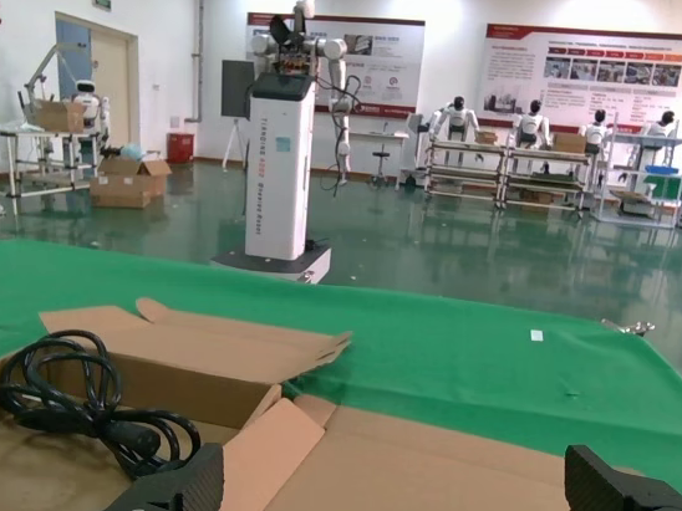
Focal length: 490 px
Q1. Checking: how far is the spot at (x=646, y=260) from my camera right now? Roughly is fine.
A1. 408 centimeters

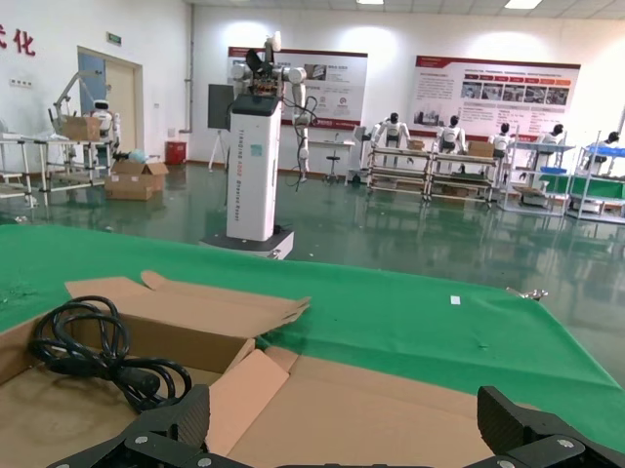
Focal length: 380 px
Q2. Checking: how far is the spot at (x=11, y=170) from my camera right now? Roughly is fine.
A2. 430 centimeters

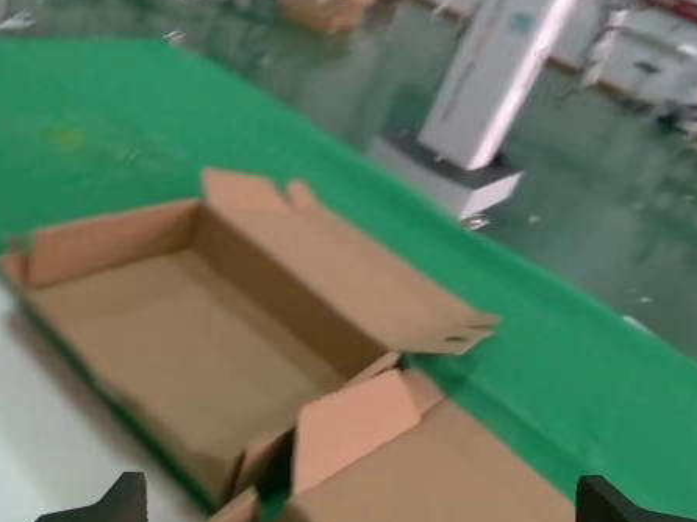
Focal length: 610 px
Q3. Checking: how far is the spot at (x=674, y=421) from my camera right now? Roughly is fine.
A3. 66 centimeters

